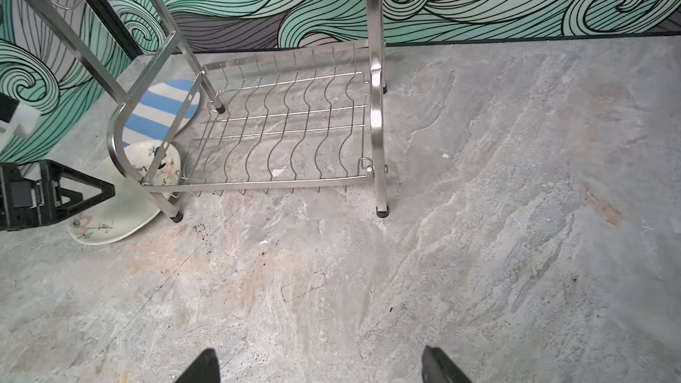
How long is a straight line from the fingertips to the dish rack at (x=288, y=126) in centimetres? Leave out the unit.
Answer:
44.4
